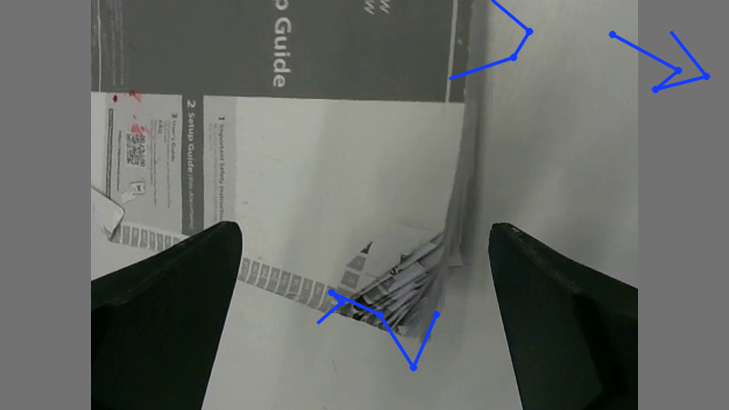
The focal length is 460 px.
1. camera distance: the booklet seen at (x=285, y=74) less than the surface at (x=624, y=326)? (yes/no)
no
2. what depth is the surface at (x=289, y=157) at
roughly 23.8 centimeters
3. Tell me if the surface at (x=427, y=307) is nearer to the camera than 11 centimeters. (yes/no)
no
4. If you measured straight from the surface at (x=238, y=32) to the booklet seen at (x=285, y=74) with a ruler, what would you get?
roughly 4.0 centimeters
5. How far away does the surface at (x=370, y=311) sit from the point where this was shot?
roughly 19.8 centimeters
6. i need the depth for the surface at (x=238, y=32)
roughly 24.1 centimeters
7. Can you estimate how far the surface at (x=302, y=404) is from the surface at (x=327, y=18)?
roughly 21.5 centimeters
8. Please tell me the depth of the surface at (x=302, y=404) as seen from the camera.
roughly 27.2 centimeters
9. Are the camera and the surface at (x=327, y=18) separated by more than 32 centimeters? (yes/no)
no
